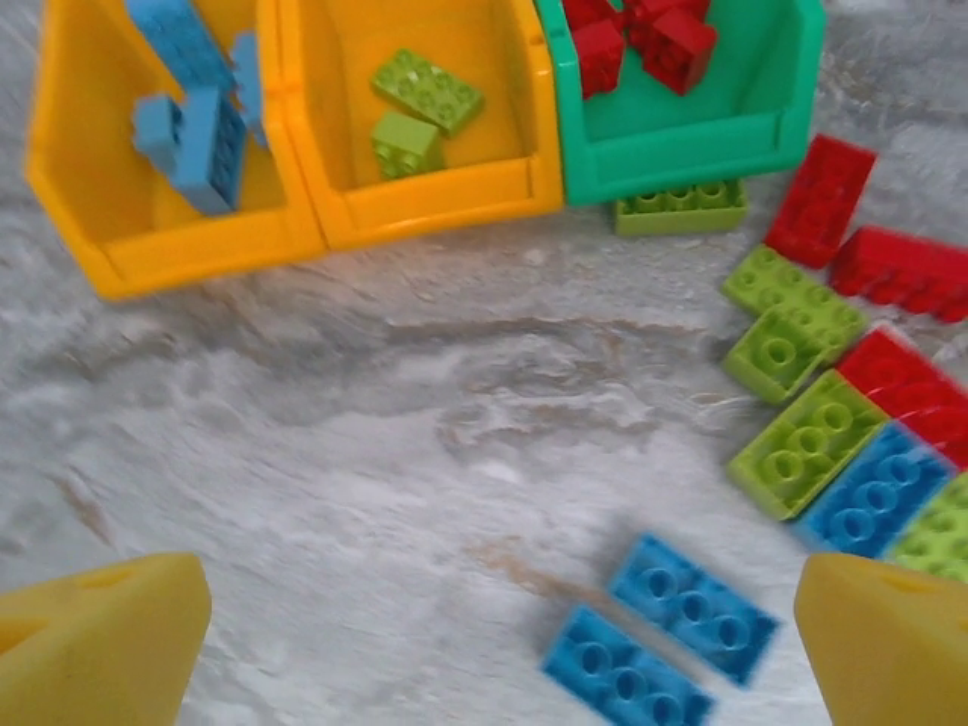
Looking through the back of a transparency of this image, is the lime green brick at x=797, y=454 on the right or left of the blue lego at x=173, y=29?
left

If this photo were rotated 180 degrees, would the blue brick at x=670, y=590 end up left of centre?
yes

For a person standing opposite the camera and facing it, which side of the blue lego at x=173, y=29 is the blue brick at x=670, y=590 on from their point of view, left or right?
left

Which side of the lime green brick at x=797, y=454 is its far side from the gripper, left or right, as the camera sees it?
right

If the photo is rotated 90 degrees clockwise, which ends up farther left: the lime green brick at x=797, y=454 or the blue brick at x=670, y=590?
the blue brick

